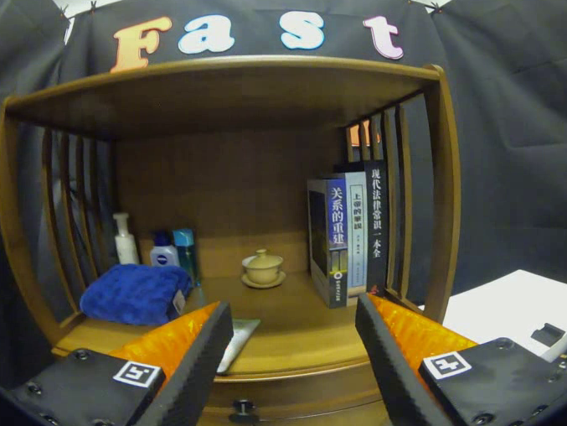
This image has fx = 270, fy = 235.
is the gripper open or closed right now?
the gripper is open, with a gap between its fingers.
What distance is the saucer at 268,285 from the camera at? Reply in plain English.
From the look of it, the saucer at 268,285 is 22.3 inches from the camera.
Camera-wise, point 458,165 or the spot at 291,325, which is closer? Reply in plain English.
Checking point 458,165 against the spot at 291,325, the one with less depth is point 458,165.
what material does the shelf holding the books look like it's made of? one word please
wood
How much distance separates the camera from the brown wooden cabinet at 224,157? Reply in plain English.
The camera is separated from the brown wooden cabinet at 224,157 by 24.1 inches.
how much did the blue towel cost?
i can't tell the towel's price from a photo.
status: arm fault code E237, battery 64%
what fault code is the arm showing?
fault code E237
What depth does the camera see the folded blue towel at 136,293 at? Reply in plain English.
The depth of the folded blue towel at 136,293 is 16.3 inches.
